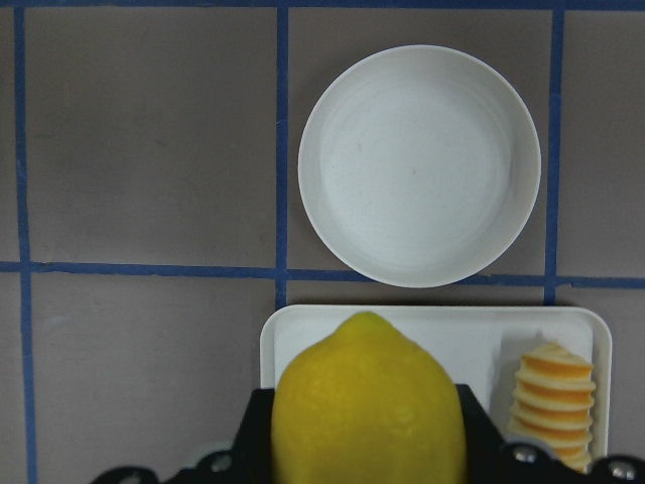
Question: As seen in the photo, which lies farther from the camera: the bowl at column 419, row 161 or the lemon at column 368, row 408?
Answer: The bowl.

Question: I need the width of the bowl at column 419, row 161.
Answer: Roughly 19.8 centimeters.

